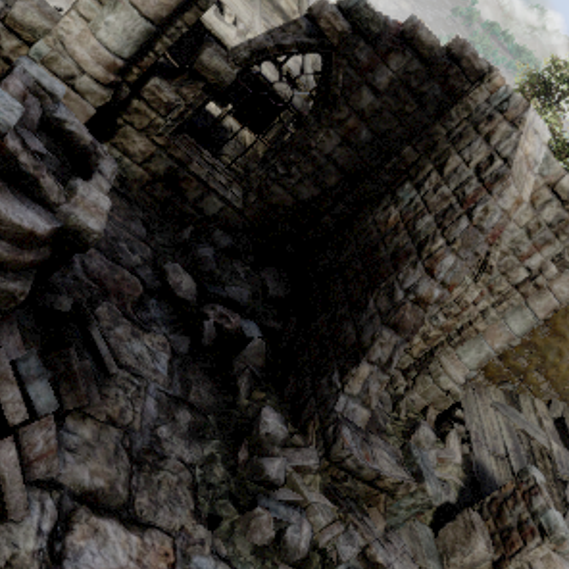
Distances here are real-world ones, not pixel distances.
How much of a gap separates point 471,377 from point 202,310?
8.41 m

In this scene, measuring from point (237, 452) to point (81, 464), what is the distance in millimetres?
2105

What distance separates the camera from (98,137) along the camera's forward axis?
1049 centimetres

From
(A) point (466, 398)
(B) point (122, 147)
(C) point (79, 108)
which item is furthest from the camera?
(A) point (466, 398)

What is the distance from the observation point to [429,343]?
46.6ft

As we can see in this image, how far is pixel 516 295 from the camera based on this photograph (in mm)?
13347

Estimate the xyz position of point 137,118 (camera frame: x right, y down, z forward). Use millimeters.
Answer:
(-2369, -2777, 10348)

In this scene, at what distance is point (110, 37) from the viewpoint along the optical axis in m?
9.01

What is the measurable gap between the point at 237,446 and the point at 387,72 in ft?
21.6

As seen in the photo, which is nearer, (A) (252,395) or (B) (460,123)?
(A) (252,395)

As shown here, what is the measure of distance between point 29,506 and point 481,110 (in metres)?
8.90

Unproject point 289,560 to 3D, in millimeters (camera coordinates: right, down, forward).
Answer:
(104, 3185, 7427)

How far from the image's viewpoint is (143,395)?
7.69 meters

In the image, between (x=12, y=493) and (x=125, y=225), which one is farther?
(x=125, y=225)

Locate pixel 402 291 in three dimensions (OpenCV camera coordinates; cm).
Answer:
(183, 8, 919)

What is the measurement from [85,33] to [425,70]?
17.9 ft

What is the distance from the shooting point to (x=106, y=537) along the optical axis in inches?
238

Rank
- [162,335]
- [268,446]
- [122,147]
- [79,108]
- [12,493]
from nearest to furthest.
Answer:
[12,493] → [268,446] → [162,335] → [79,108] → [122,147]

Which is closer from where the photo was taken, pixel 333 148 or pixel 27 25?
pixel 27 25

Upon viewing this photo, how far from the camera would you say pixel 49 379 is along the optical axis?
6311mm

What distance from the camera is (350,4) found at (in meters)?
9.62

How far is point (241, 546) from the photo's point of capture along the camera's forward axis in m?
7.21

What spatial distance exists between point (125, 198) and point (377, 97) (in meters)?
4.63
